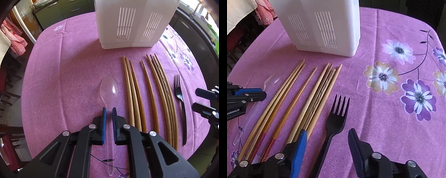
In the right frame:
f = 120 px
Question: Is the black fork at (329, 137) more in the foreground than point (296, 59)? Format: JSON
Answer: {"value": true}

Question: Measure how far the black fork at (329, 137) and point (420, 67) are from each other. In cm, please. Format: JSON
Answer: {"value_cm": 21.0}

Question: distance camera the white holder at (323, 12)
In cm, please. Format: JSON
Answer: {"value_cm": 15.0}

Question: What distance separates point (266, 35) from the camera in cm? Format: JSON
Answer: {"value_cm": 34.9}

